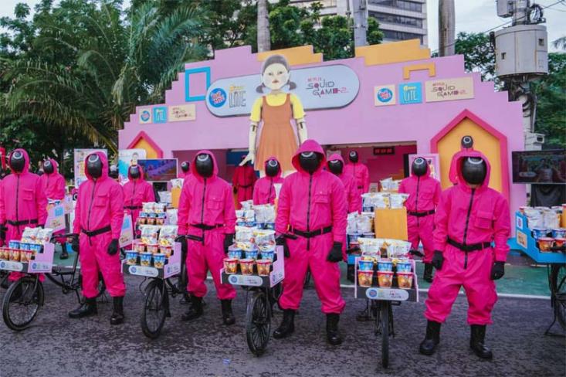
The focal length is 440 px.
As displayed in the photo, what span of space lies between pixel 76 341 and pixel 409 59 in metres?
9.08

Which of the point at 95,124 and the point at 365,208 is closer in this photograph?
the point at 365,208

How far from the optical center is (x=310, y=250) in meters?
4.52

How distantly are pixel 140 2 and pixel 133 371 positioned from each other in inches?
714

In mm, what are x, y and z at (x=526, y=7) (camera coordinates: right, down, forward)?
(7686, -5722, 13938)

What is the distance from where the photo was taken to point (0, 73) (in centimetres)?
1658

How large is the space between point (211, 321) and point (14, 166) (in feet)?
11.7

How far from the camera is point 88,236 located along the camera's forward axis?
5133 mm

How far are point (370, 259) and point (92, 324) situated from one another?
10.9ft

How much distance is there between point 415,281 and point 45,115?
542 inches

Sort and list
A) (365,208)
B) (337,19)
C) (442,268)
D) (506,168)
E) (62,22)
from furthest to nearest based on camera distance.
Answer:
(337,19)
(62,22)
(506,168)
(365,208)
(442,268)

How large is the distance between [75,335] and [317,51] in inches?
707

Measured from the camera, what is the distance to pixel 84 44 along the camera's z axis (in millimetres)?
14125

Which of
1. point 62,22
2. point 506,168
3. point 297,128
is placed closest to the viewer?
point 506,168

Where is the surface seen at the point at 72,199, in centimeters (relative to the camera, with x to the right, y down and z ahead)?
(-507, 27, 1062)

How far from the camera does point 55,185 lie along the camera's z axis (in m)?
9.48

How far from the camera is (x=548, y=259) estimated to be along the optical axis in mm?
4492

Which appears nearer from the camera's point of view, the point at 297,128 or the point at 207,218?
the point at 207,218

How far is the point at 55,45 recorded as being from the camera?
14.7m

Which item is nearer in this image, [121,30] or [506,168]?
[506,168]

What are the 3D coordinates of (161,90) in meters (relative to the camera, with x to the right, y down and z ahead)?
(-3.97, -3.20, 14.44)

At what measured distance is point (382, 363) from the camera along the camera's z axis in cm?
391

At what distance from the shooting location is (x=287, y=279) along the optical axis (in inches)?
181
